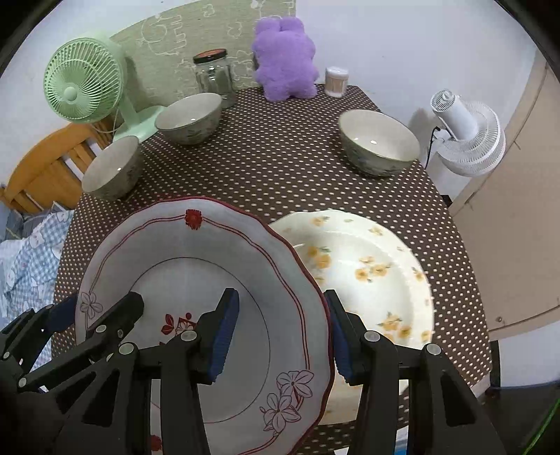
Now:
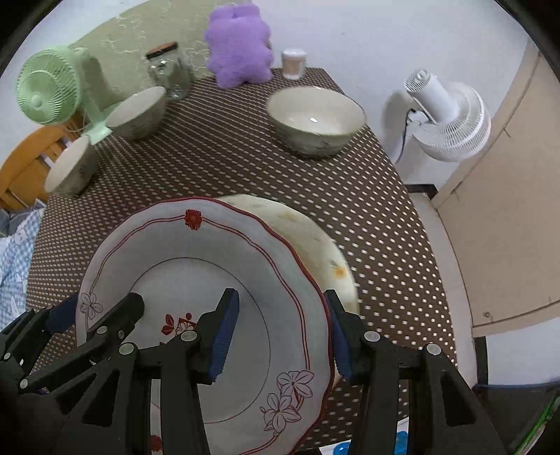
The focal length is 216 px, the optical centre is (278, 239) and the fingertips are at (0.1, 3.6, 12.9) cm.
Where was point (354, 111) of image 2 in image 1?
[411, 139]
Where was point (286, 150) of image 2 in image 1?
[351, 168]
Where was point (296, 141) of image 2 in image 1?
[369, 163]
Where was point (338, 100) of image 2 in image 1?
[397, 127]
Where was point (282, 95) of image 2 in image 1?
[347, 117]
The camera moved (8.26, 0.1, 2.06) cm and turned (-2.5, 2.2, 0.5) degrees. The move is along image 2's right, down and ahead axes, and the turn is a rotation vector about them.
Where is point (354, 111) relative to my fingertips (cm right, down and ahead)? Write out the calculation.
In image 1: (411, 139)
Lens distortion: too large to triangulate
Depth ≈ 23.4 cm
Right of the camera ≈ 9.9 cm
Down from the camera ≈ -16.6 cm
From the fingertips = (right, down, depth) - fingertips = (9.9, -16.6, 23.4) - (0.1, 3.6, 12.9) = (9.8, -20.2, 10.5) cm
Between the fingers? no
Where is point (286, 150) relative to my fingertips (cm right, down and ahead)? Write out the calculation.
In image 1: (351, 168)
Lens distortion: too large to triangulate
Depth ≈ 28.2 cm
Right of the camera ≈ 1.1 cm
Down from the camera ≈ -12.3 cm
From the fingertips = (right, down, depth) - fingertips = (1.1, -12.3, 28.2) - (0.1, 3.6, 12.9) = (1.0, -15.9, 15.3) cm
Between the fingers? no
